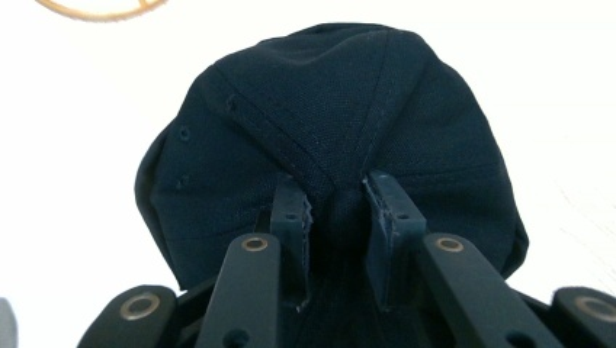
Q: If you measured from the camera, would point x=548, y=102 or point x=356, y=206 be closer? Reply in plain English.
A: That's point x=356, y=206.
Q: Assess if point x=106, y=271 is at a larger distance from the camera than the black cap at x=327, y=109. Reply YES or NO.
A: YES.
Q: At what distance from the camera does point x=54, y=166 appear? Reply in plain English.
A: It's 206 mm away.
Q: Straight-line distance, the black cap at x=327, y=109 to point x=356, y=206? Reply in plain English.
A: It comes to 38 mm.
Q: Work out how far point x=401, y=174 is from the camera's viewpoint. Reply in plain English.
A: Somewhere near 116 mm.
Q: what's the real distance point x=548, y=102 to point x=401, y=174
Reply in plain English.
A: That's roughly 147 mm.
Q: Is distance camera to point x=63, y=299 smaller than 290 mm? Reply YES or NO.
A: YES.
Q: Measure the straight-line distance from point x=456, y=83 to point x=63, y=299. Reply in plain English.
A: roughly 264 mm
